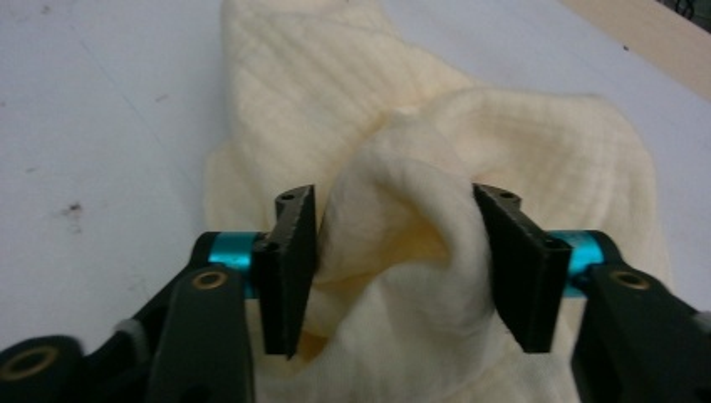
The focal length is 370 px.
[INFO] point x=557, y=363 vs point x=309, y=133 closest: Point x=557, y=363
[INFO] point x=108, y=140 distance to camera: 0.15 m
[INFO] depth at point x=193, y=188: 0.14 m
